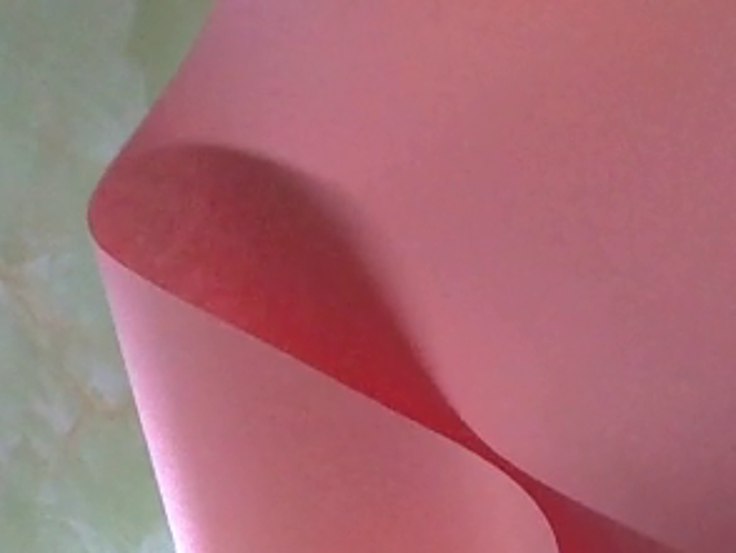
pixel (526, 236) z distance from camera: 9.4 cm.
nearest to cam (pixel (6, 248)|pixel (506, 449)): Pixel (506, 449).
pixel (189, 419) depth estimate: 12.4 cm.
real distance pixel (506, 449) to pixel (526, 236): 2.1 cm.
depth reading for pixel (291, 228): 11.3 cm.
pixel (126, 191) z-depth: 13.3 cm.
